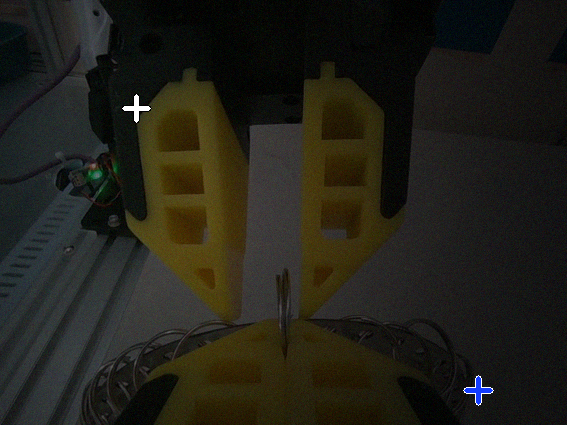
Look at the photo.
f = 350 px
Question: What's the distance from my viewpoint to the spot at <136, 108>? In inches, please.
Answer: 3.4

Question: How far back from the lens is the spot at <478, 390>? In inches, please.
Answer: 11.0

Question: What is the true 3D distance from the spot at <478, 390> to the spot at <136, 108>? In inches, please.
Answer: 12.8

